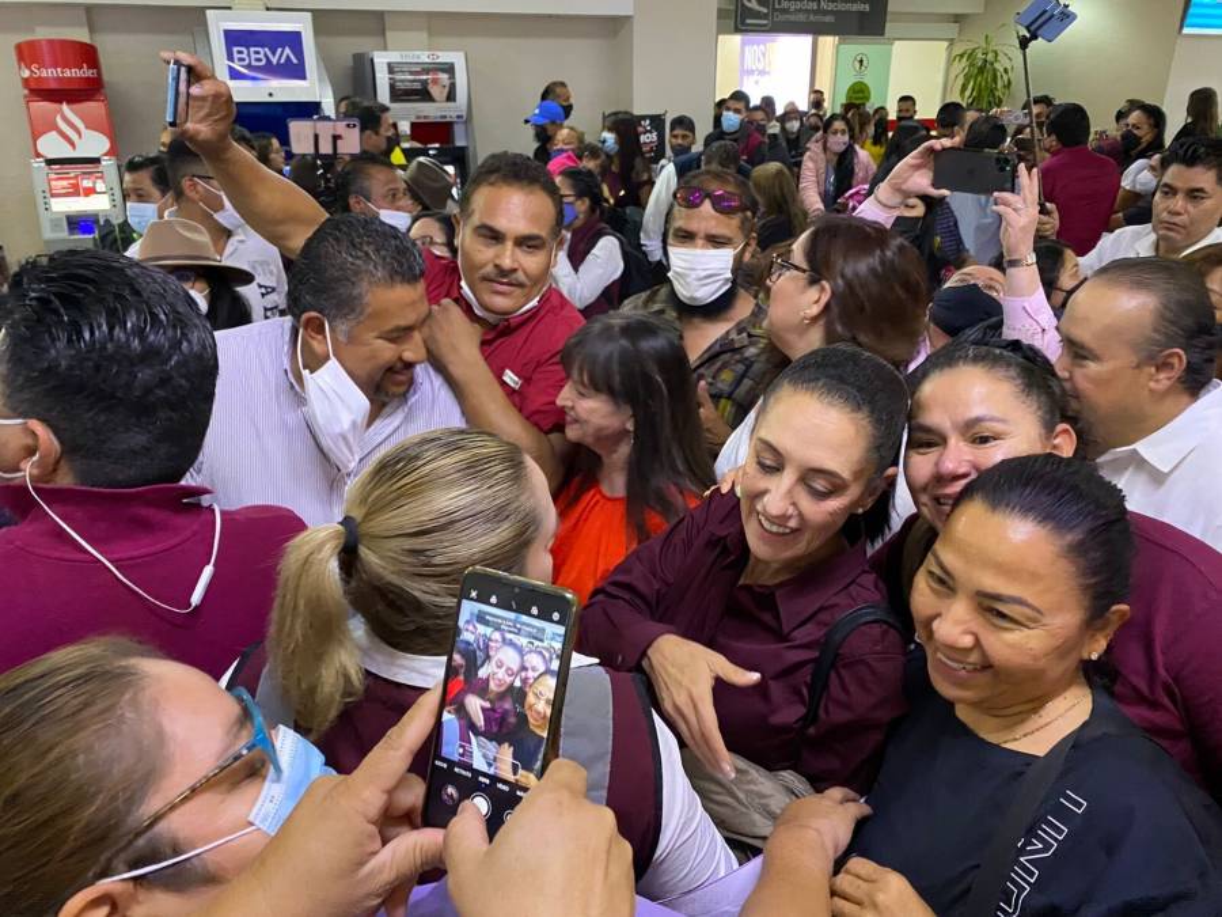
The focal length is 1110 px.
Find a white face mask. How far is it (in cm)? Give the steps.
Location: (334, 409)
Endpoints: (300, 329), (350, 470)
Size in the image = sqrt((350 - 300)**2 + (470 - 329)**2) = 150 px
Actual size ~ 15.0 cm
Distance from the camera = focal length * actual size / size in the image = 1110 * 15.0 / 150 = 111.0 cm
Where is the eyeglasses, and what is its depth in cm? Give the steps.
Location: (219, 769)
Endpoints: (103, 864), (264, 723)
Size in the image = sqrt((264 - 103)**2 + (864 - 723)**2) = 214 px
Actual size ~ 12.3 cm
Distance from the camera = focal length * actual size / size in the image = 1110 * 12.3 / 214 = 63.8 cm
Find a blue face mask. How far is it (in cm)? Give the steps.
Location: (269, 799)
Endpoints: (98, 883), (321, 753)
Size in the image = sqrt((321 - 98)**2 + (883 - 753)**2) = 258 px
Actual size ~ 15.3 cm
Distance from the camera = focal length * actual size / size in the image = 1110 * 15.3 / 258 = 65.8 cm
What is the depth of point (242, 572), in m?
0.860
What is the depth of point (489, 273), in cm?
136.0
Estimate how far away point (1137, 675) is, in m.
0.832
